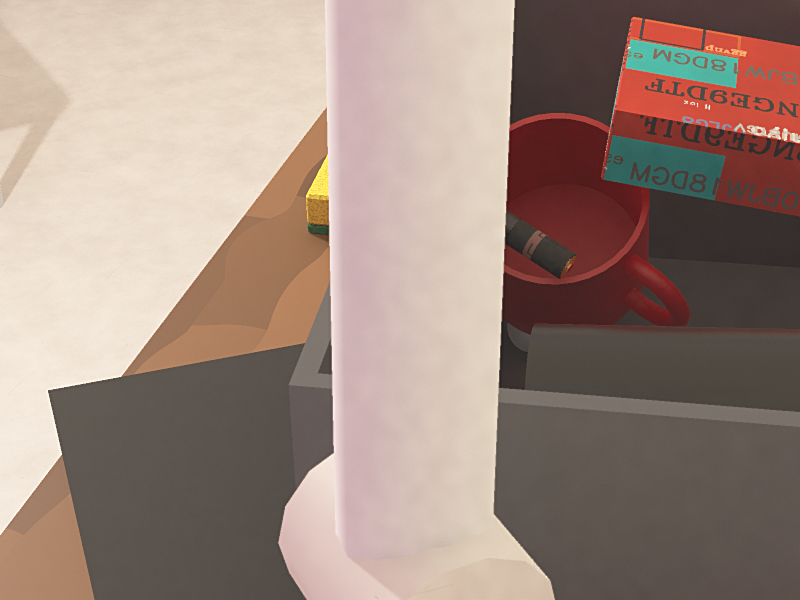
Prompt: What is the depth value of the spot at (262,346)? [centimeters]
Response: 92.9 cm

Prompt: Judging from the image, how far is the battery at (537,246) from the mug at (582,224)? [centimeters]
Response: 10.5 cm

Prompt: how far is it the spot at (417,159) to the spot at (656,239)
[centimeters]
Response: 58.1 cm

Prompt: Find the distance between the mug at (582,224) and the camera. [centimeters]
Response: 90.4 cm

